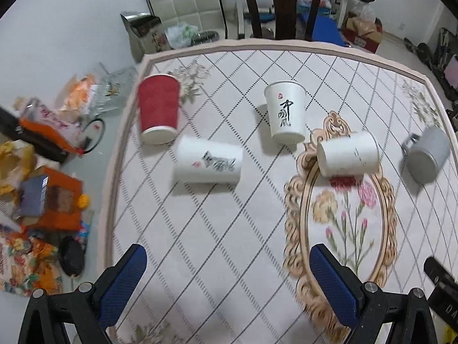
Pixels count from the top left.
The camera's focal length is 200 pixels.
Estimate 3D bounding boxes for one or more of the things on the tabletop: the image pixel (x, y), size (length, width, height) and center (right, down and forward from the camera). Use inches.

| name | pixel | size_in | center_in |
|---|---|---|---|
| white paper cup | [358, 154] | [3.7, 2.2, 2.7] | [7.0, -0.8, 10.4] |
| white paper cup | [198, 160] | [3.6, 2.2, 2.8] | [-1.1, -0.4, 11.4] |
| white paper cup | [285, 100] | [3.6, 2.6, 2.6] | [3.7, -3.5, 11.9] |
| red paper cup | [158, 94] | [4.7, 2.9, 3.1] | [-4.8, -4.4, 13.1] |

